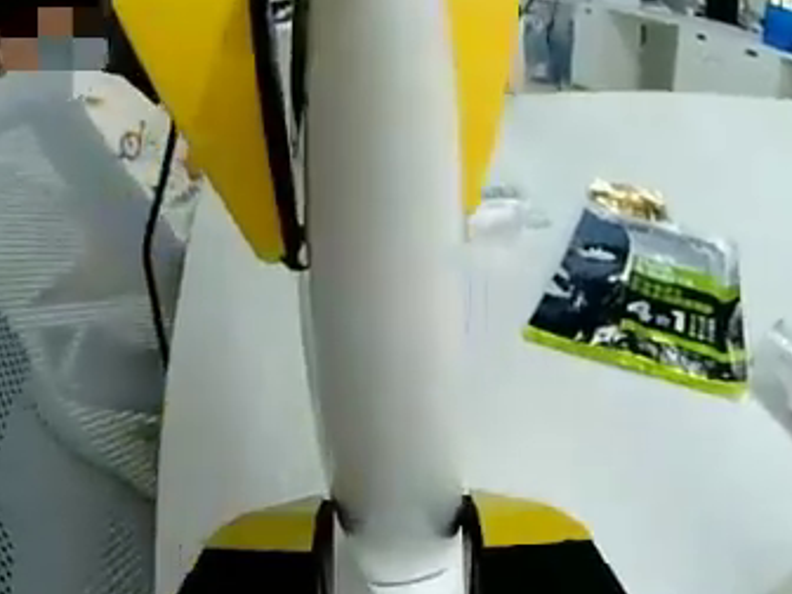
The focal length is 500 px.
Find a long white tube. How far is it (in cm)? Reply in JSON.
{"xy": [383, 116], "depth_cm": 6.1}
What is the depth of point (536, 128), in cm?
52.2
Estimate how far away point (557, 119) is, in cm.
55.4
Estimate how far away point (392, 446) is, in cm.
7.6
